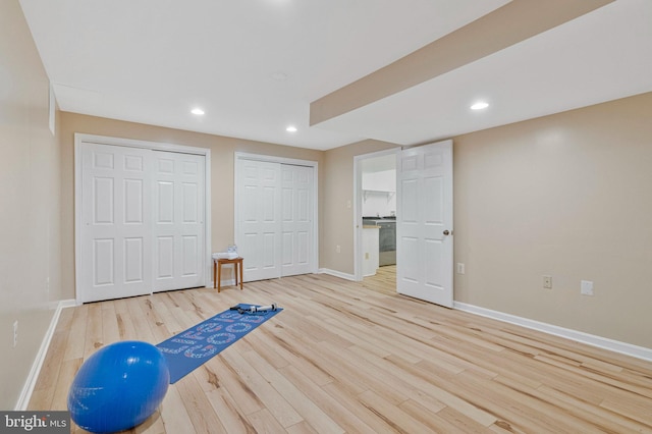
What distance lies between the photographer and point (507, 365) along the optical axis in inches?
94.0

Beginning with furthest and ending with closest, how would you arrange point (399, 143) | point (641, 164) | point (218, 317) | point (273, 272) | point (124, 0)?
1. point (273, 272)
2. point (399, 143)
3. point (218, 317)
4. point (641, 164)
5. point (124, 0)

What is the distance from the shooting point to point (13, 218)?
5.52 feet

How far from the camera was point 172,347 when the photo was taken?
8.59 feet

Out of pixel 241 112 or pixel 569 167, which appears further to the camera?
pixel 241 112

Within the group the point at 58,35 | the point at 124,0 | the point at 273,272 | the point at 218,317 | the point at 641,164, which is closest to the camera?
the point at 124,0

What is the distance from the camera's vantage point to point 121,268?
13.5 feet

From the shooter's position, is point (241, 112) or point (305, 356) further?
point (241, 112)

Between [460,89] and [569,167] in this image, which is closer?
[460,89]

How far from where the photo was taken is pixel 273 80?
2838mm

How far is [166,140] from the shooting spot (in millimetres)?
4426

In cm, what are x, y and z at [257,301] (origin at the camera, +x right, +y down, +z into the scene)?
(-92, 112, 409)

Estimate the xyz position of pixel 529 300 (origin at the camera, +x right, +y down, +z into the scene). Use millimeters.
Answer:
(2134, 872, 3223)

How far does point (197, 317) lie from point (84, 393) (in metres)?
1.99

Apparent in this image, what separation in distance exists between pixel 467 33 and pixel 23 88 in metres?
2.79

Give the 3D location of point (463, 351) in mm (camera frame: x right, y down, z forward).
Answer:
(1165, 1148, 2609)

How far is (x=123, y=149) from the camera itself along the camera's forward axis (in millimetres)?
4148

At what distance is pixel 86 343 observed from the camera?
8.91 ft

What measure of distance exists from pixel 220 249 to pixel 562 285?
4.40 meters

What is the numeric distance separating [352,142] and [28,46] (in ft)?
13.5

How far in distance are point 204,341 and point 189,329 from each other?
0.38 metres

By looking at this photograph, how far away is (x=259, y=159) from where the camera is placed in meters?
5.29

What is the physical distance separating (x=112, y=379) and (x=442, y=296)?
351cm
